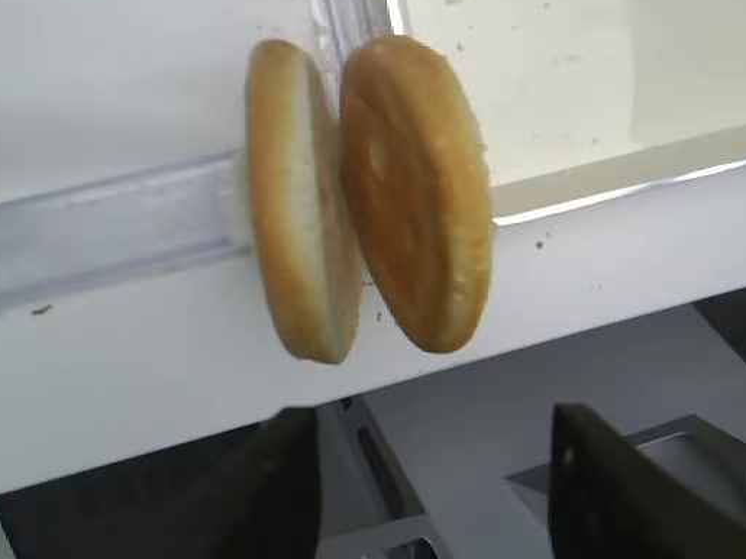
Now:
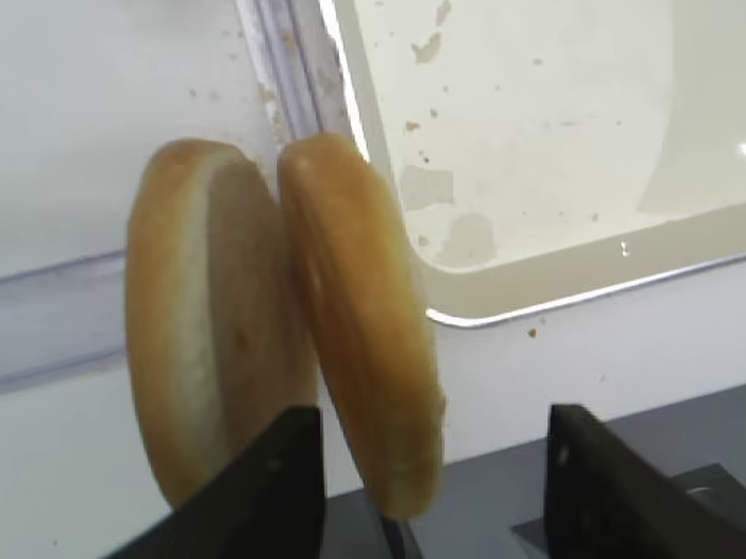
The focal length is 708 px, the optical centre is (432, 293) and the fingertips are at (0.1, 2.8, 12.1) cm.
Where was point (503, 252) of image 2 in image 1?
[518, 171]
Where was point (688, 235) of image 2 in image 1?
[672, 154]
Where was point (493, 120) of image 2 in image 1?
[509, 55]
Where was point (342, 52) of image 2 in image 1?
out of view
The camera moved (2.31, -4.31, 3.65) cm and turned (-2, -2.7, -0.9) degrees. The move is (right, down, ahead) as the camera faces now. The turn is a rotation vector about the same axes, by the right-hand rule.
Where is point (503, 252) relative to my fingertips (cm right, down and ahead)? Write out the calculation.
In image 1: (518, 171)
Lens distortion: small
Corrected for the turn = (518, 171) rotated by (2, 2.7, 0.9) degrees = (555, 146)
Parallax in y = 146 - 252 = -106 px
Pixels from centre = 146 - 293 = -147 px
Depth = (focal length * move down - pixels from centre * move ahead) / parallax = (708 * (-4.31) - (-147) * 3.65) / (-106) = (-3051.48 - (-536.55)) / (-106) = -2514.93 / (-106) = 23.7 cm
Right of the camera = (x - centre x) * depth / focal length = (503 - 432) * 23.7 / 708 = 2.4 cm
Down from the camera = (y - centre y) * depth / focal length = (252 - 293) * 23.7 / 708 = -1.4 cm
Offset = (right, down, depth) - fingertips = (2.4, -1.4, 23.7) - (0.1, 2.8, 12.1) = (2.3, -4.2, 11.6) cm
Is that point where the fingertips would close? no
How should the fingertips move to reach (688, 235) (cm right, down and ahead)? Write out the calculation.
In image 1: (672, 154)
Lens distortion: small
Corrected for the turn = (672, 154) rotated by (2, 2.7, 0.9) degrees = (714, 130)
Parallax in y = 130 - 235 = -105 px
Pixels from centre = 130 - 293 = -163 px
Depth = (focal length * move down - pixels from centre * move ahead) / parallax = (708 * (-4.31) - (-163) * 3.65) / (-105) = (-3051.48 - (-594.95)) / (-105) = -2456.53 / (-105) = 23.4 cm
Right of the camera = (x - centre x) * depth / focal length = (688 - 432) * 23.4 / 708 = 8.5 cm
Down from the camera = (y - centre y) * depth / focal length = (235 - 293) * 23.4 / 708 = -1.9 cm
Offset = (right, down, depth) - fingertips = (8.5, -1.9, 23.4) - (0.1, 2.8, 12.1) = (8.4, -4.7, 11.3) cm
Is that point where the fingertips would close? no
